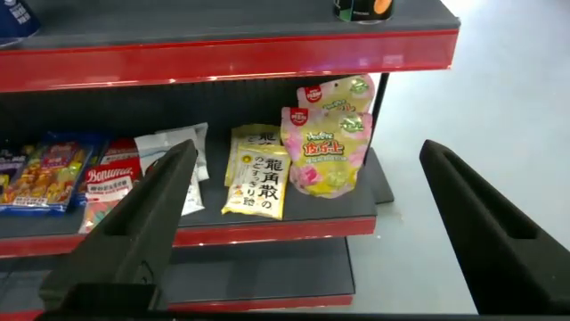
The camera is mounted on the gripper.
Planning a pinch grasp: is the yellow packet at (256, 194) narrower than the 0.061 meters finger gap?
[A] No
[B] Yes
[A] No

